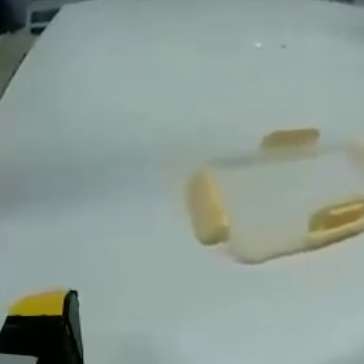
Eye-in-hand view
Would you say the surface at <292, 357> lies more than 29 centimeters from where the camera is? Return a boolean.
False

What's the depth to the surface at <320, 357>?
Roughly 6.1 inches

